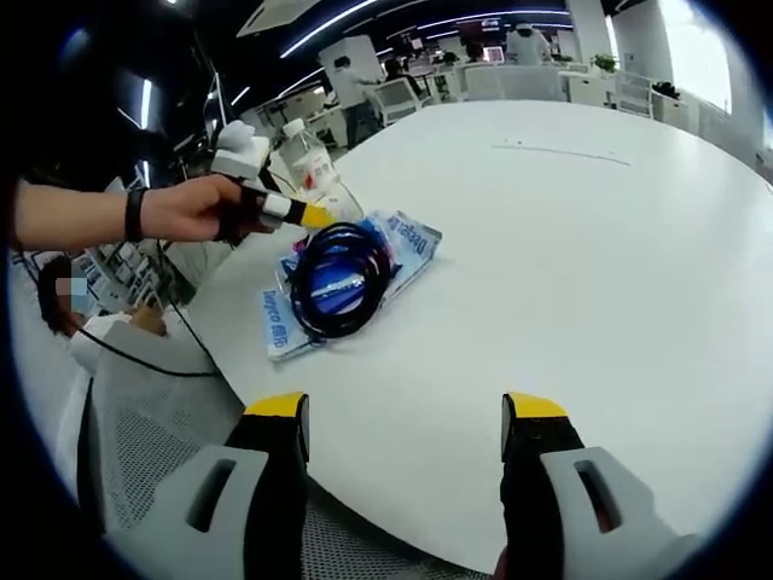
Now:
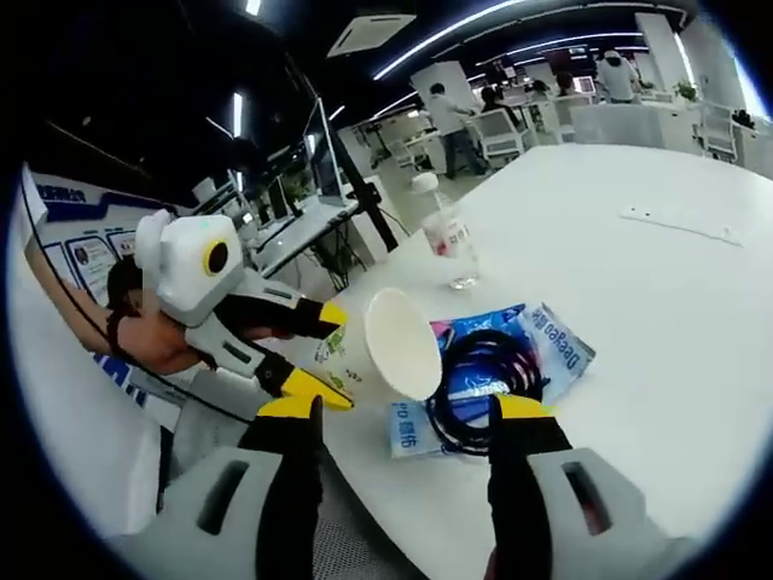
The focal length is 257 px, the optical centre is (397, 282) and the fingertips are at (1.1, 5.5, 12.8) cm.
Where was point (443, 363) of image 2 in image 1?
[305, 264]
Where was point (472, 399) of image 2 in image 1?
[332, 292]
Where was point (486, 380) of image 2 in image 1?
[344, 275]
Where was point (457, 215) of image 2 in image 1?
[324, 153]
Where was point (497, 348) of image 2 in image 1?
[351, 244]
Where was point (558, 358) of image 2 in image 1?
[409, 247]
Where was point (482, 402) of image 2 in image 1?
[342, 292]
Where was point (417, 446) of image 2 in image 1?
[288, 344]
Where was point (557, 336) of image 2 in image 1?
[407, 230]
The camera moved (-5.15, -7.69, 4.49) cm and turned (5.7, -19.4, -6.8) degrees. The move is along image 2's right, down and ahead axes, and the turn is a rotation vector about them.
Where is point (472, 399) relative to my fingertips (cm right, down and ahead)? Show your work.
In image 1: (332, 292)
Lens distortion: too large to triangulate
Estimated depth ≈ 21.9 cm
Right of the camera ≈ 7.2 cm
Down from the camera ≈ 11.2 cm
From the fingertips = (right, down, depth) − fingertips = (7.2, 11.2, 21.9) − (1.1, 5.5, 12.8) = (6.1, 5.7, 9.1) cm
If I closed now, would that point be between the fingertips? no
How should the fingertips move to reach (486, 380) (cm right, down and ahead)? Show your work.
In image 1: (344, 275)
Lens distortion: too large to triangulate
Estimated depth ≈ 22.6 cm
Right of the camera ≈ 8.6 cm
Down from the camera ≈ 9.5 cm
From the fingertips = (right, down, depth) − fingertips = (8.6, 9.5, 22.6) − (1.1, 5.5, 12.8) = (7.5, 4.0, 9.8) cm
If I closed now, would that point be between the fingertips? no
